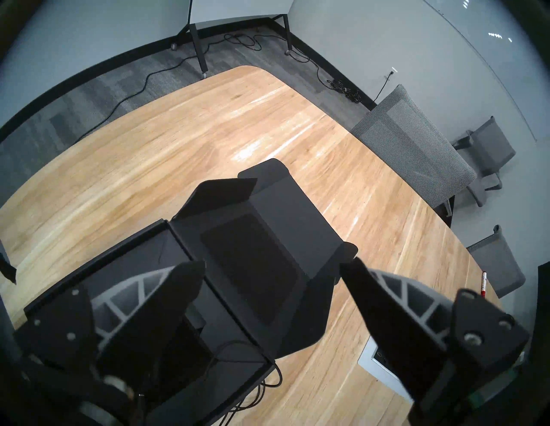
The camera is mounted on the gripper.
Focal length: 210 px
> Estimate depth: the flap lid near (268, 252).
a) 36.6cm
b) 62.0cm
a
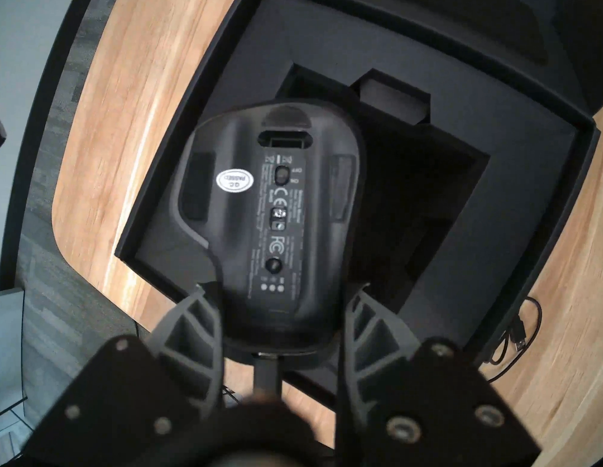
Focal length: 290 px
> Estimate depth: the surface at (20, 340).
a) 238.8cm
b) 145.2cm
b
